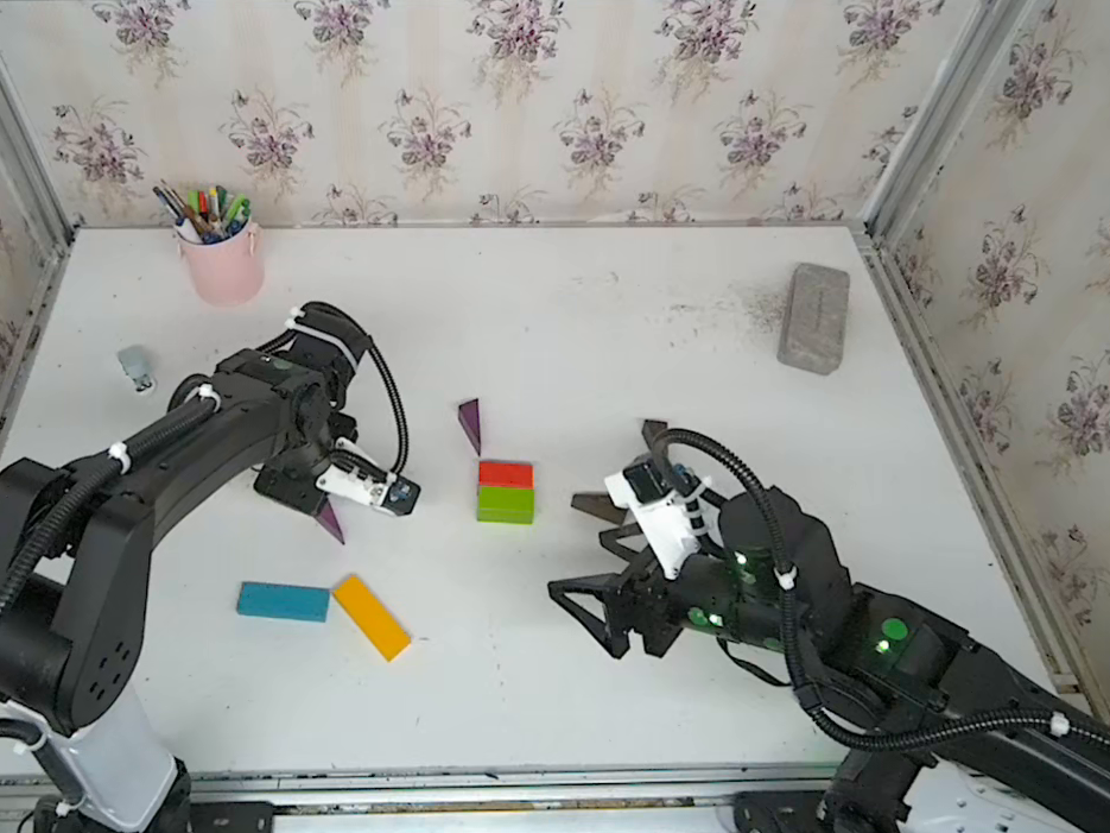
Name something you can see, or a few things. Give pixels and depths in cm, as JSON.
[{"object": "green rectangular block", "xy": [494, 503], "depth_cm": 93.9}, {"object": "pink pen cup", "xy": [222, 271], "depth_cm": 108.3}, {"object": "small grey white object", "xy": [137, 363], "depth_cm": 103.1}, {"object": "colourful pens bundle", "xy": [216, 214], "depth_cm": 109.1}, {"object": "grey rectangular stone block", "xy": [812, 325], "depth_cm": 108.5}, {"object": "teal rectangular block", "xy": [310, 604], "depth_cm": 88.5}]
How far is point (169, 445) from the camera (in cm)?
55.0
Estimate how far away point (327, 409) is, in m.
0.708
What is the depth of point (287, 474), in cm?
80.1
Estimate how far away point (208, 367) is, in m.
1.072
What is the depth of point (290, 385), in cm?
65.6
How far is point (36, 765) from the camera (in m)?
0.523
